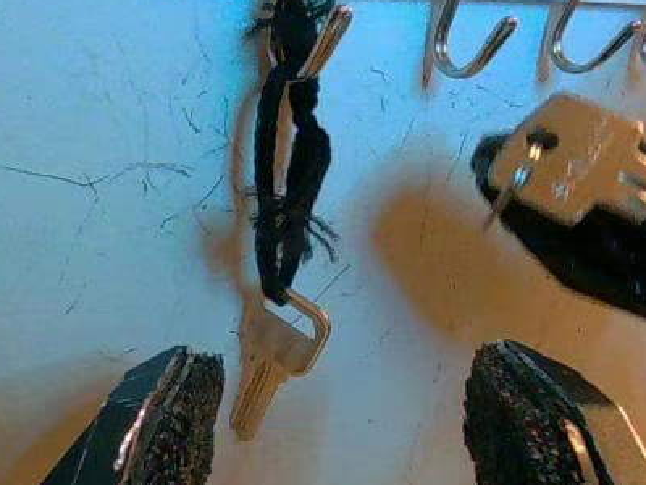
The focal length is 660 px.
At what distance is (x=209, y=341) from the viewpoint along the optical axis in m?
0.089

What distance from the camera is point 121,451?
0.247ft

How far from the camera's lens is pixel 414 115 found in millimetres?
115

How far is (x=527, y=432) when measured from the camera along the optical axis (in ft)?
0.260

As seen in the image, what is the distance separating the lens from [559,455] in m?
0.075

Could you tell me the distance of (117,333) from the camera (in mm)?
79

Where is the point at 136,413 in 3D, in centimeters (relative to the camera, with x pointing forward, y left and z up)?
(8.0, 2.3, -2.1)

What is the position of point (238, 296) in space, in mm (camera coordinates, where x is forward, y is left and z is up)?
(94, 12, -8)

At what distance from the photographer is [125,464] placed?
74 millimetres

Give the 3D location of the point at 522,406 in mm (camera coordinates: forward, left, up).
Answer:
(83, -25, -20)

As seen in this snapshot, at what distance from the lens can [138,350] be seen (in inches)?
3.20

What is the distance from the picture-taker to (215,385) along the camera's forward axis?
9.1 centimetres

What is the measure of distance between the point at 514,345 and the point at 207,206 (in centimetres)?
5.1
